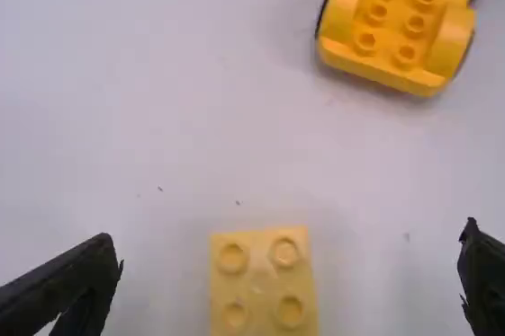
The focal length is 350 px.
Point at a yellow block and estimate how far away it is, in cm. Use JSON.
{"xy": [262, 278], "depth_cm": 10.5}
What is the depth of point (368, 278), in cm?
12.5
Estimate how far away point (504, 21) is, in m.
0.172
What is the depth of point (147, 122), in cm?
15.2
